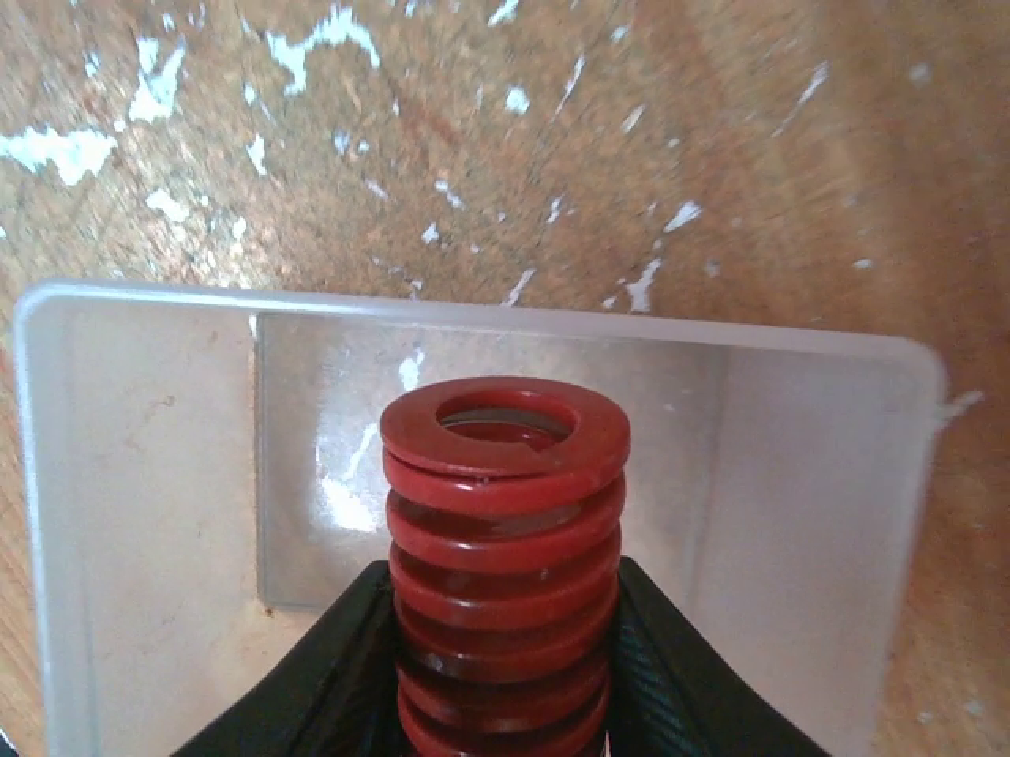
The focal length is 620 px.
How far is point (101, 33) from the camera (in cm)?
15.3
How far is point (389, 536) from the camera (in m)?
0.18
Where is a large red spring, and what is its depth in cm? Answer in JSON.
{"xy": [502, 466], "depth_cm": 6.1}
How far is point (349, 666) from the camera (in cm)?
6.3
